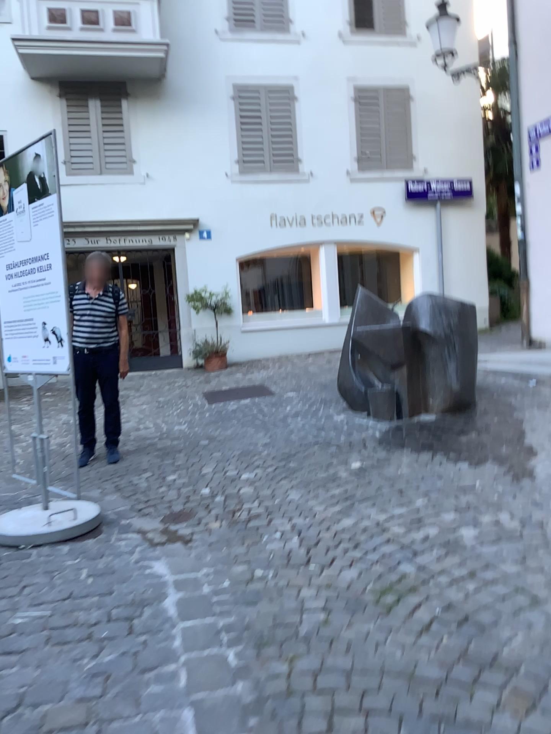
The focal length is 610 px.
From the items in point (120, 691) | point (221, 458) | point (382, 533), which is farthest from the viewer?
point (221, 458)

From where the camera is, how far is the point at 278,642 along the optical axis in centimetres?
226

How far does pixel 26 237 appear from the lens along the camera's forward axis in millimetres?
3734

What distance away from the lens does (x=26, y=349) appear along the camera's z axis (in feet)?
12.4

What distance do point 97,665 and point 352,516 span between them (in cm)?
162

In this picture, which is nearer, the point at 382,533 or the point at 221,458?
the point at 382,533

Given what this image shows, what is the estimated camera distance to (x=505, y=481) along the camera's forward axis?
3.64 metres

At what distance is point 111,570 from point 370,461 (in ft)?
6.56

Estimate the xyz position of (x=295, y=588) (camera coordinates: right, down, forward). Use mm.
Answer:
(93, 1003, 2662)

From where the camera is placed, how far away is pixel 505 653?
2055 millimetres

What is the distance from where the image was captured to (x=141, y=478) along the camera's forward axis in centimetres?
457

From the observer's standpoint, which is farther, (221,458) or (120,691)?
(221,458)

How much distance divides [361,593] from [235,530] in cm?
103

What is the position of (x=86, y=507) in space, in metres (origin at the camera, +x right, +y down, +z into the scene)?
(-1.15, 0.91, 3.73)

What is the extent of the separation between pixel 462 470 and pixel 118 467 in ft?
8.77

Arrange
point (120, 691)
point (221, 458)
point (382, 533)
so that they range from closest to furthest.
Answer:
point (120, 691)
point (382, 533)
point (221, 458)

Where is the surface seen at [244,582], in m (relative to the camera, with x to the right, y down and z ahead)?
(-0.14, 1.02, 2.78)

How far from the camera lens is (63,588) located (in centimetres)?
282

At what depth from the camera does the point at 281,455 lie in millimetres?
4680

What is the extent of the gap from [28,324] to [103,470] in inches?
60.1

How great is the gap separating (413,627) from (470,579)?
45 cm

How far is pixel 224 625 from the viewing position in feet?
7.93
